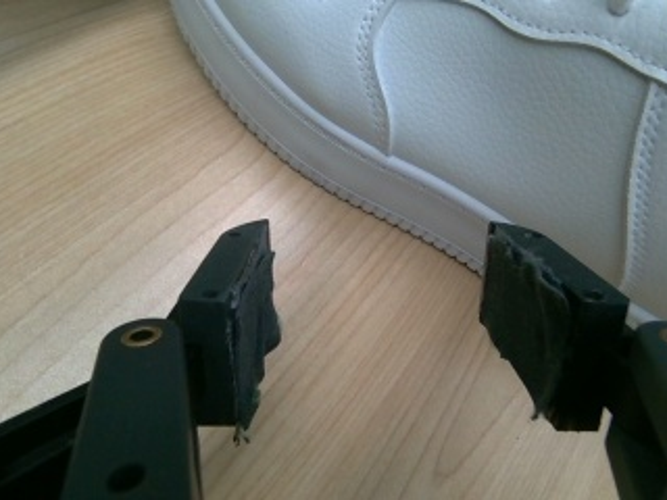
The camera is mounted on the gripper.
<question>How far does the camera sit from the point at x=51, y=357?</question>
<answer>Seen from the camera, the point at x=51, y=357 lies at a depth of 125 mm.</answer>
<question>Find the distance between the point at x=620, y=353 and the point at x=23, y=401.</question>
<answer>The real-world distance between the point at x=620, y=353 and the point at x=23, y=401 is approximately 140 mm.</answer>
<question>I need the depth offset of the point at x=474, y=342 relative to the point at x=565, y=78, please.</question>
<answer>The depth gap between the point at x=565, y=78 and the farther point at x=474, y=342 is 47 mm.</answer>
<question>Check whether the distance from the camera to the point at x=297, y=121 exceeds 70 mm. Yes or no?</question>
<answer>Yes</answer>
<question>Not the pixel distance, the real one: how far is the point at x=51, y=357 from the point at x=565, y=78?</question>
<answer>The Euclidean distance from the point at x=51, y=357 to the point at x=565, y=78 measures 157 mm.</answer>
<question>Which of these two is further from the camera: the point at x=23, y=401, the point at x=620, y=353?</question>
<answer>Of the point at x=23, y=401 and the point at x=620, y=353, the more distant from the viewpoint is the point at x=23, y=401.</answer>
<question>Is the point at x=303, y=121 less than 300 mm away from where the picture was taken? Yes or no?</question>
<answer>Yes</answer>
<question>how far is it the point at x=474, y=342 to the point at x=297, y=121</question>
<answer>The point at x=474, y=342 and the point at x=297, y=121 are 99 mm apart.</answer>
